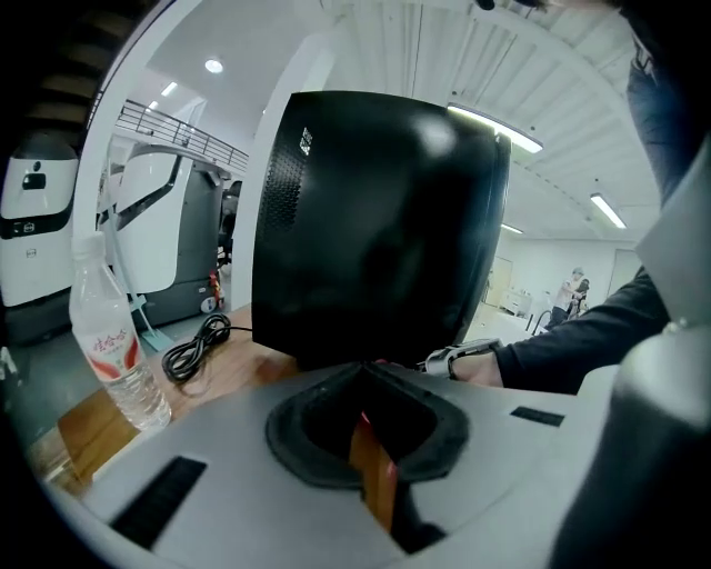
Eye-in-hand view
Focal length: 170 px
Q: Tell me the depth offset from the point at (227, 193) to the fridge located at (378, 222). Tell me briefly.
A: -1.206 m, approximately.
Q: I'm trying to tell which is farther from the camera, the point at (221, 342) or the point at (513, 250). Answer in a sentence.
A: My answer is the point at (513, 250).
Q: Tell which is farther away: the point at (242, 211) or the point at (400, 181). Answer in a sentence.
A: I'd go with the point at (242, 211).
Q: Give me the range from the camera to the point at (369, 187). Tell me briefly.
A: Somewhere near 0.220 m.
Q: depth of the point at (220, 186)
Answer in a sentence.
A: It's 0.876 m away.
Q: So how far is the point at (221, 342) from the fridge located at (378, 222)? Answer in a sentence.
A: It comes to 0.396 m.
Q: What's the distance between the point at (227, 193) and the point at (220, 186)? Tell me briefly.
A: Looks like 0.798 m.
